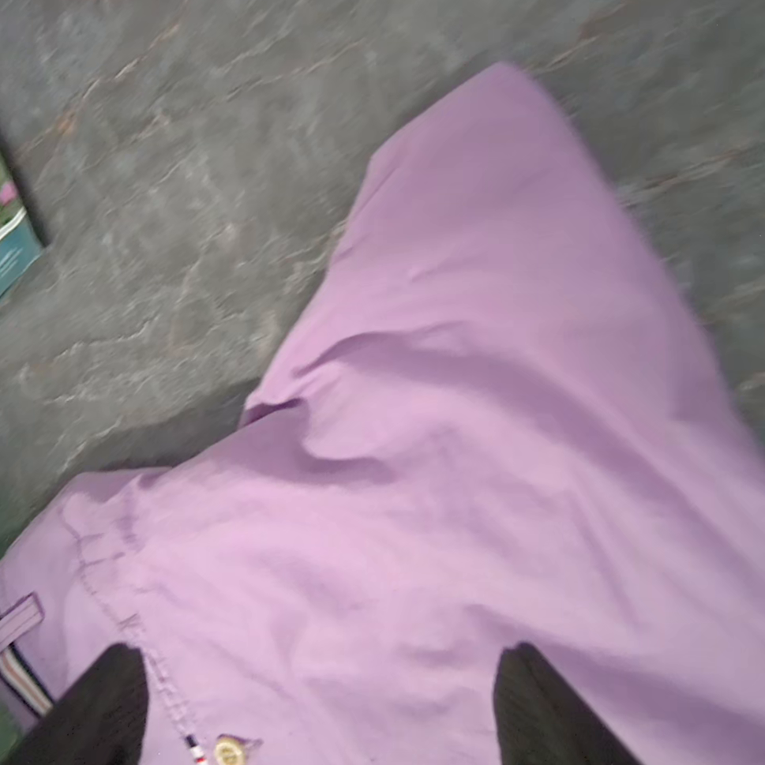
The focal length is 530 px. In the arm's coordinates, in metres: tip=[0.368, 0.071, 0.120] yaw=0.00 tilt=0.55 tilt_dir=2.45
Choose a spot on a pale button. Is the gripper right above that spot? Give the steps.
Pale button: at (229, 749)
Spot straight below the gripper: (430, 516)
Gap right in the image ≈ -0.083 m
Gap up in the image ≈ -0.111 m
Image right, in the arm's axes = (cos(yaw), sin(yaw)) = (cos(0.00), sin(0.00)) = (1.000, 0.000)
Image up, in the arm's axes = (-sin(yaw), cos(yaw)) = (0.000, 1.000)
Move = gap right × image right + gap up × image up = -0.083 × (1.000, 0.000) + (-0.111) × (0.000, 1.000) = (-0.083, -0.111) m
Goal = tip + move = (0.368, 0.071) + (-0.083, -0.111) = (0.285, -0.040) m
Distance to move = √((-0.083)² + (-0.111)²) = 0.139 m
Lined up (within 0.02 m)? 0.139 ≥ 0.02, so no
